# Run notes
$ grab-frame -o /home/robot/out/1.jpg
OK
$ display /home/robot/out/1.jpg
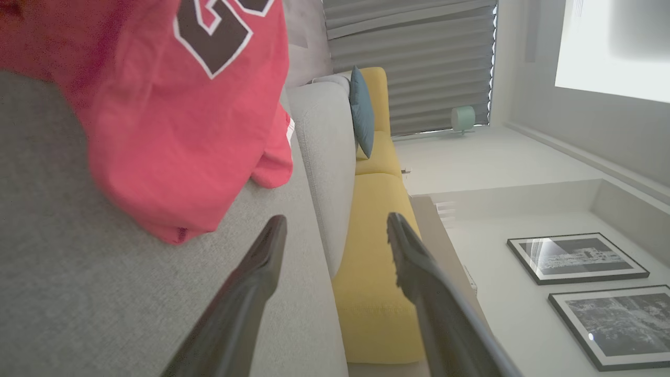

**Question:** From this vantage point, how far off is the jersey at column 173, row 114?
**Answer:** 14 cm

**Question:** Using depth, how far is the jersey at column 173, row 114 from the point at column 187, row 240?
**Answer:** 8 cm

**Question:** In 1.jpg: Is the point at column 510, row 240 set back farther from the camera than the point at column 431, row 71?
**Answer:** No

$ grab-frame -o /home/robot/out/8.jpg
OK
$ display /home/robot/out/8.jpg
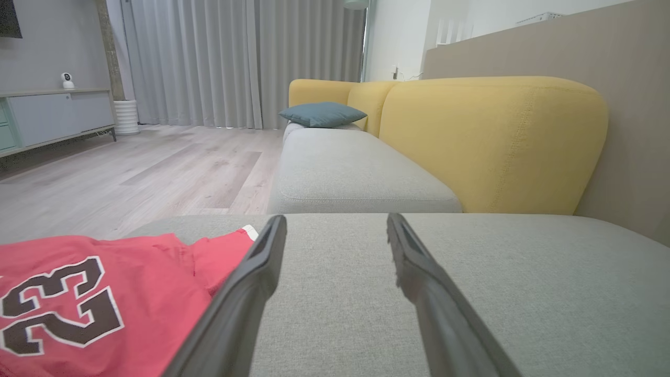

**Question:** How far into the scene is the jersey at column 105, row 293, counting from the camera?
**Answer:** 22 cm

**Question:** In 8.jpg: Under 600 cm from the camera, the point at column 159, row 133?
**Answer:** Yes

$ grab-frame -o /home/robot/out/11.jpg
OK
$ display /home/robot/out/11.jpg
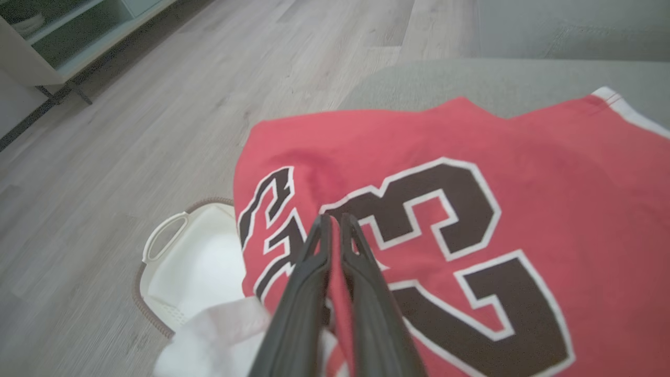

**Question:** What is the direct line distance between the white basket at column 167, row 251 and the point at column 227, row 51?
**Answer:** 119 cm

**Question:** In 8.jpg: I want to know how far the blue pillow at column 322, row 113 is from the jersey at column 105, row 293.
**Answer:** 163 cm

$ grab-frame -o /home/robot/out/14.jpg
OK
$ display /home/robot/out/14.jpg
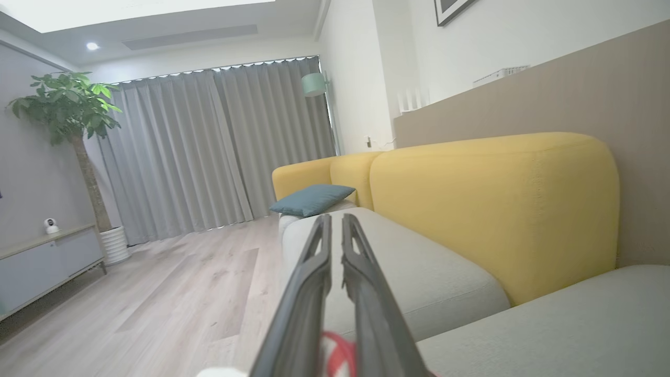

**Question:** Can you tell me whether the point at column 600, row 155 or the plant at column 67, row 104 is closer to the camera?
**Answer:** The point at column 600, row 155

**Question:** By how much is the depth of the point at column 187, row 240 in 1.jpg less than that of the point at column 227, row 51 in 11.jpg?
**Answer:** 113 cm

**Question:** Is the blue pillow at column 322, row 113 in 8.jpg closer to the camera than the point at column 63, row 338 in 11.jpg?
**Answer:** No

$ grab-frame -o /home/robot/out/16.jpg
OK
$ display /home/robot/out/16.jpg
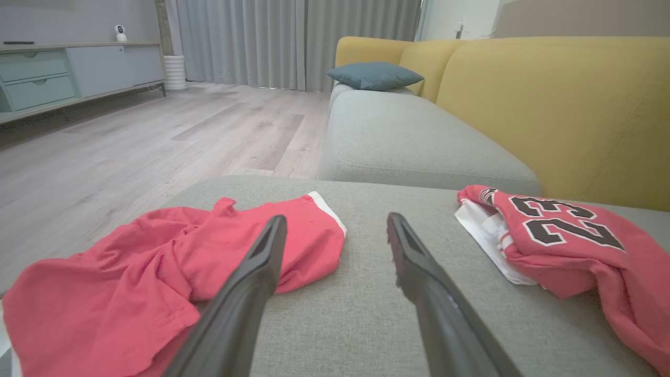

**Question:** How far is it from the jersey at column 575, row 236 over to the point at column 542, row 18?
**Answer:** 144 cm

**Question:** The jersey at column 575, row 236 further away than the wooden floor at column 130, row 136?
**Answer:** No

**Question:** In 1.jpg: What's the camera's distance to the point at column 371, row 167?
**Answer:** 184 cm

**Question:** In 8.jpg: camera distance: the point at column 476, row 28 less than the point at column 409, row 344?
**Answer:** No

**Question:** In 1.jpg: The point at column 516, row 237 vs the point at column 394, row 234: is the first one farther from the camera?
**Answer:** Yes

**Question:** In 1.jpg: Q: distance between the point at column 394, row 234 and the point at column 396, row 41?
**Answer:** 381 cm

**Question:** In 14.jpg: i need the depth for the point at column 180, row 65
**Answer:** 320 cm

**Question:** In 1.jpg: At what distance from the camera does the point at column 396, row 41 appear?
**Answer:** 322 cm

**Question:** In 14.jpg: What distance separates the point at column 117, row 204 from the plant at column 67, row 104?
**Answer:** 141 cm

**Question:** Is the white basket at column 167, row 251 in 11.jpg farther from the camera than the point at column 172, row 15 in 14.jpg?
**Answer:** No

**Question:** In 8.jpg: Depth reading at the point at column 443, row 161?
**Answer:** 92 cm

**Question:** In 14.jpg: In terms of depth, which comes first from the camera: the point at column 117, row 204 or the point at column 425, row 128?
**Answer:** The point at column 425, row 128

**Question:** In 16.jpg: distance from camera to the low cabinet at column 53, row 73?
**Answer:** 145 cm

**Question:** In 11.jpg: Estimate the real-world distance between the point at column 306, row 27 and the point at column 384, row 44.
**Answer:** 47 cm

